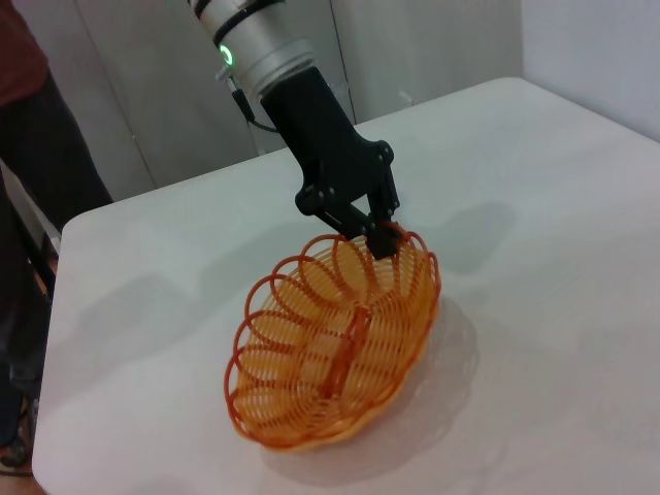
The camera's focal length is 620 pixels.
**The basket at pixel <335, 345> is less than 8in from camera, true? Reply YES or NO.**
NO

**What distance separates the surface at <589, 155> from the camera?**
It's 24.9in away.

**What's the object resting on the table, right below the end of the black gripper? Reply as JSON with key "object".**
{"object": "woven basket"}

**Tell me the distance from the viewpoint to the surface at <190, 99>.**
71.6in from the camera.

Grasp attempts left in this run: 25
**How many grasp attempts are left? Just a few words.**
25 grasp attempts

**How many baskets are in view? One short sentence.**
There is one basket.

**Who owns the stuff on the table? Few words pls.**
Can't tell from the photo.

